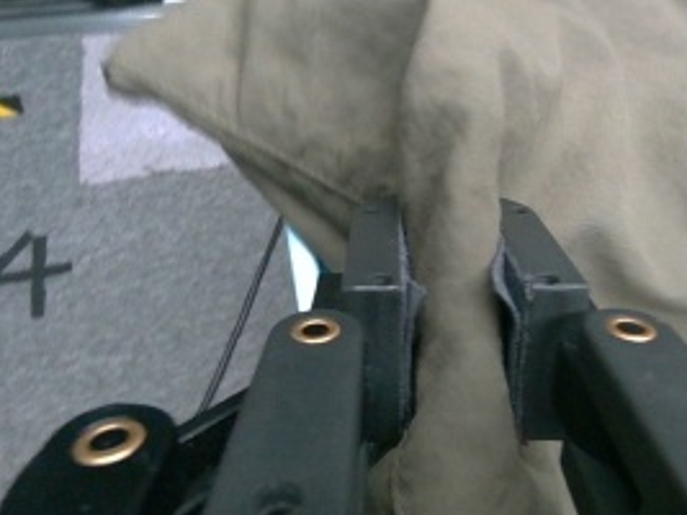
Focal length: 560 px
- depth of the point at (1,163)
- 39.3 inches.
- Please report the distance between the lens and the point at (111,240).
- 36.6 inches.
- If I'm looking through this camera, how far away is the point at (168,207)?
- 37.9 inches.
- Does the point at (111,104) fall at a range of less than 20 inches from the camera? Yes or no?
- No.
- Which has the lower depth value, the point at (52,109) or the point at (127,336)?
- The point at (127,336).
